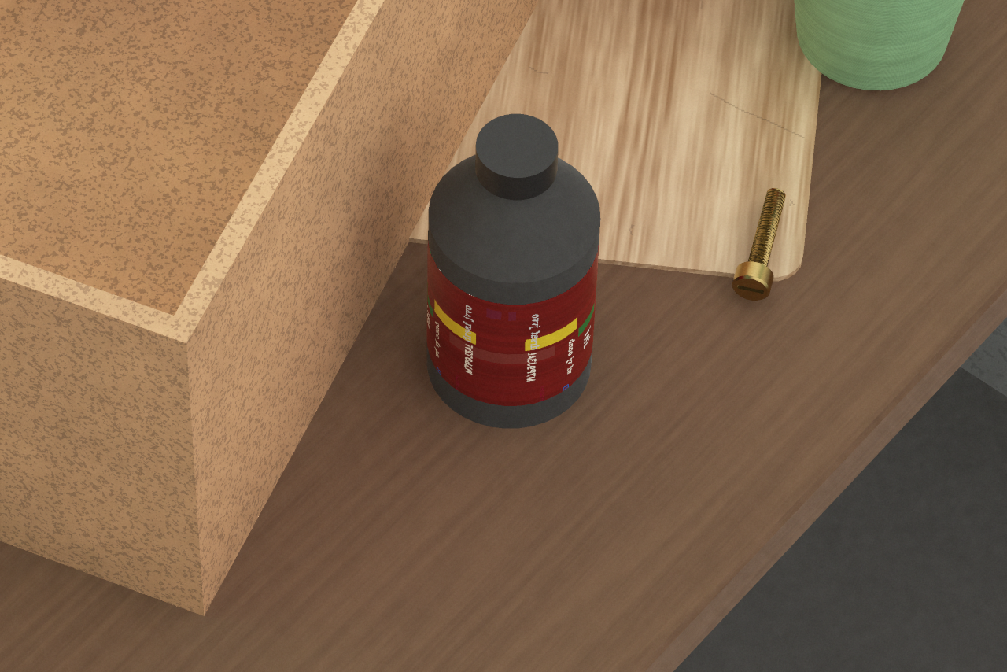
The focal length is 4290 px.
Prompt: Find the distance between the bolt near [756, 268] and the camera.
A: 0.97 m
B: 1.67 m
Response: B

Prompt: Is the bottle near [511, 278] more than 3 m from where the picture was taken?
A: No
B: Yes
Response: A

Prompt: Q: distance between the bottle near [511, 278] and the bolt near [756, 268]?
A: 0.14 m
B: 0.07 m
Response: A

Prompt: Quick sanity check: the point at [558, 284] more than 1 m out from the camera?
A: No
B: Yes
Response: B

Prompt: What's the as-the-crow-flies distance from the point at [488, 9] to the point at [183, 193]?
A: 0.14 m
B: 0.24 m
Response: A

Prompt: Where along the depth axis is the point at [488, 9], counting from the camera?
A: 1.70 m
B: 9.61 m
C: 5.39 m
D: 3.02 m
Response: A

